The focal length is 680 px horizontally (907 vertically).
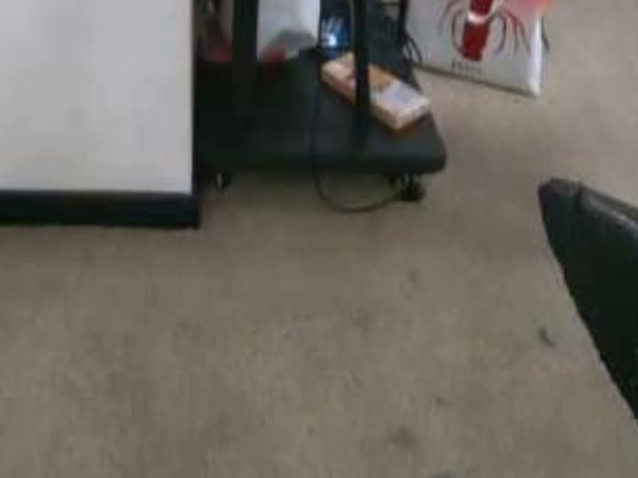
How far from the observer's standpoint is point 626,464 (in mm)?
859

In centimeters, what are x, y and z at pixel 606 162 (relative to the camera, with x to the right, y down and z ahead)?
(50.1, -10.5, 130.6)

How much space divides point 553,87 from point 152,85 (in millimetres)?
900

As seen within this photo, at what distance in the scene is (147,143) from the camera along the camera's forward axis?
960 mm

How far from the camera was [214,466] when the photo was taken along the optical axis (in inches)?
30.36

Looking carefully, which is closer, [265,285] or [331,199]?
[265,285]

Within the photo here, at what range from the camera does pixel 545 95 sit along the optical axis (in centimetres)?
144.5

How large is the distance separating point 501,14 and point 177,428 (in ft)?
2.961

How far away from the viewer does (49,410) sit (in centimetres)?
78.3

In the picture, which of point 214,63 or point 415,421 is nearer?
point 415,421

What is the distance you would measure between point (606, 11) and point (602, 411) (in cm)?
111.1

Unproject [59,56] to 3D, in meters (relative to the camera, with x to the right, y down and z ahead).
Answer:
(-0.353, -0.185, 0.876)

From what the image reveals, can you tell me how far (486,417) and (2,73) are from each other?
712 mm

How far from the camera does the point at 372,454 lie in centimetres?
81.3

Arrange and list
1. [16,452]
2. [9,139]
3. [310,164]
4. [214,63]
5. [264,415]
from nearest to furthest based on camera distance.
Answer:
[16,452]
[264,415]
[9,139]
[310,164]
[214,63]

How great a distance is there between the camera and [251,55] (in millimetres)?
1035

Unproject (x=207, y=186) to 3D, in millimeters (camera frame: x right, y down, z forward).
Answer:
(-184, -63, 1107)

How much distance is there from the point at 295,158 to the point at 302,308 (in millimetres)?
201

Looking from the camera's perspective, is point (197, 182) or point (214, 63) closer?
point (197, 182)

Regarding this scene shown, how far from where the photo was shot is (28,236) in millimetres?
969

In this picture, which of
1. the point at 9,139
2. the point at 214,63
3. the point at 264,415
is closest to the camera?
the point at 264,415

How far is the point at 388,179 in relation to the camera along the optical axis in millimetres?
1181

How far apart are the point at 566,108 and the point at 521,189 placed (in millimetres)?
283
